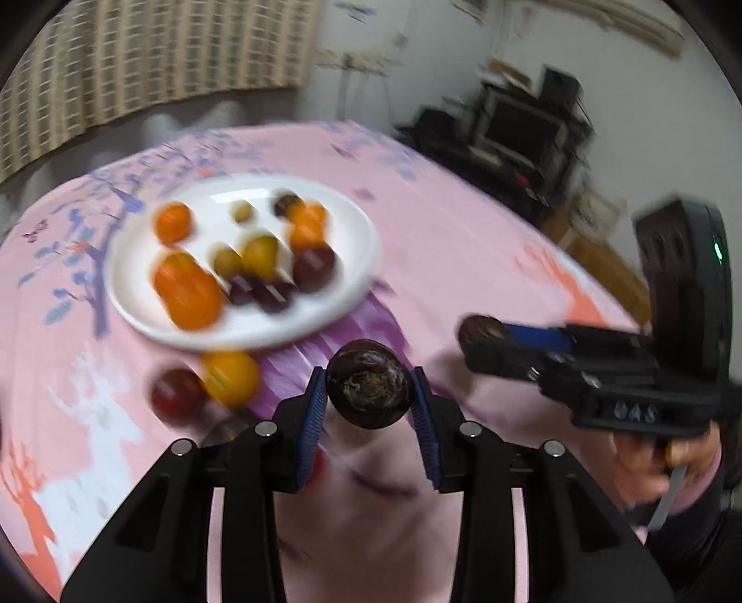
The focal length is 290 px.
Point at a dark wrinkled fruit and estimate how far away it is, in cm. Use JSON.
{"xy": [369, 386], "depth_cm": 10.4}
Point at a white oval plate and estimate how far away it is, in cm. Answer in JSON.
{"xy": [135, 254], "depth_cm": 20.3}
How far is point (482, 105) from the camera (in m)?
1.181
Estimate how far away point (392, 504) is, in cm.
13.3
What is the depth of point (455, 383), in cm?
19.8
